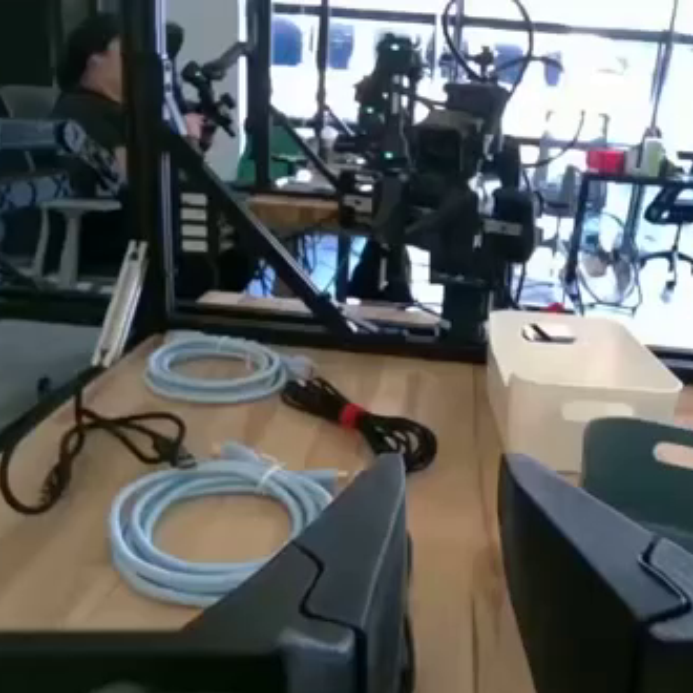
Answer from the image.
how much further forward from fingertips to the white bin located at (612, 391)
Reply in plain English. To be level with the white bin located at (612, 391), the gripper must still advance 39.4 cm.
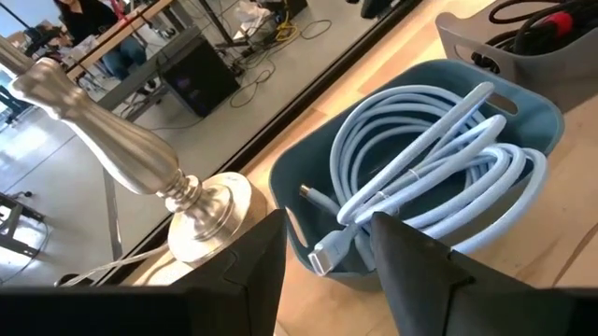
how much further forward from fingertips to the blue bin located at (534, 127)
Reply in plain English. To be level with the blue bin located at (534, 127), the gripper must still advance 11.2 cm.
